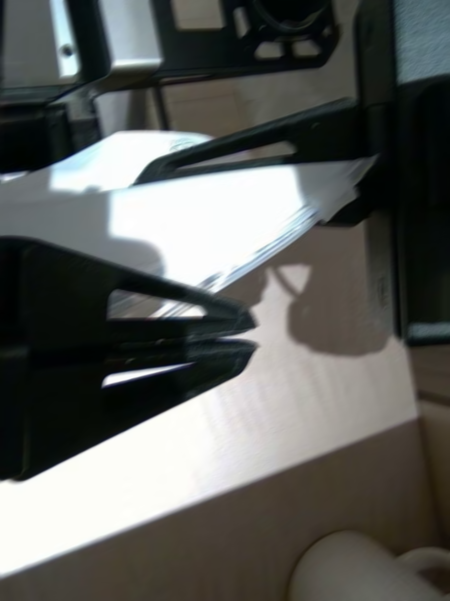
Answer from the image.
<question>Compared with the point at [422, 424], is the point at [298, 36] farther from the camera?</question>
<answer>yes</answer>
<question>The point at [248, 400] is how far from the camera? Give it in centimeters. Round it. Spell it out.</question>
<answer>thirty-three centimetres</answer>
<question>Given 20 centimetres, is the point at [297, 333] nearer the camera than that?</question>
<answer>no</answer>
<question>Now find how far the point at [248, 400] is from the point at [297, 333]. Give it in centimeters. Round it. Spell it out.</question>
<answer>six centimetres</answer>
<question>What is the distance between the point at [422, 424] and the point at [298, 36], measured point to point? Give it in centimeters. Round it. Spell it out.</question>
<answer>forty-three centimetres</answer>
